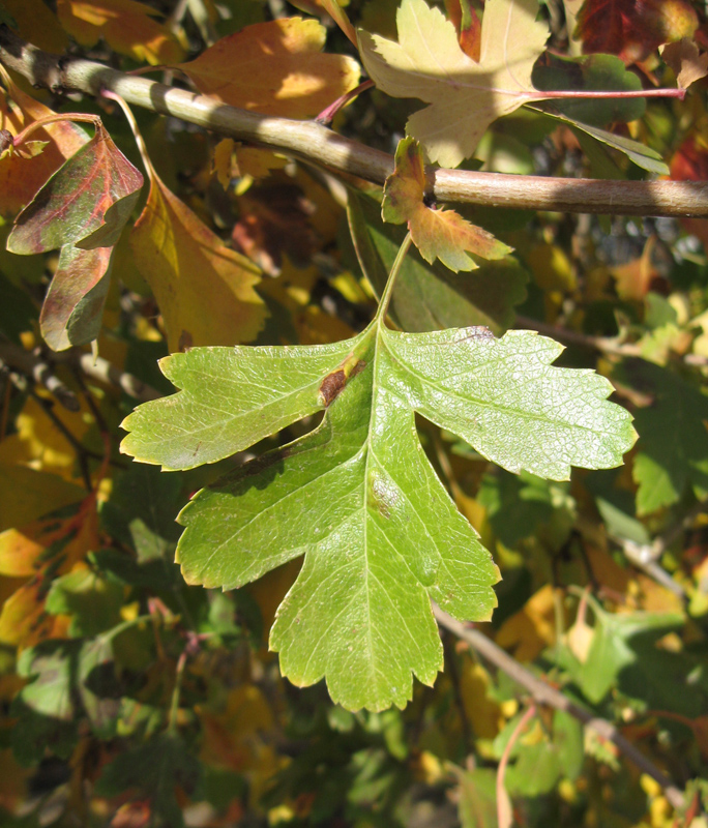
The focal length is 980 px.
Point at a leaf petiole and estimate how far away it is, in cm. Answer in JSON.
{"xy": [391, 281], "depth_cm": 9.5}
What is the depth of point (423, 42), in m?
0.09
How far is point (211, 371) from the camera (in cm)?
9.0
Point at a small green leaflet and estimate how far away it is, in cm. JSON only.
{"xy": [365, 481], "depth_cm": 9.2}
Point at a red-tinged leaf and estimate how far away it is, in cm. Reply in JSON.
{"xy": [274, 69], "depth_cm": 10.4}
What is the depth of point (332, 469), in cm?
9.2
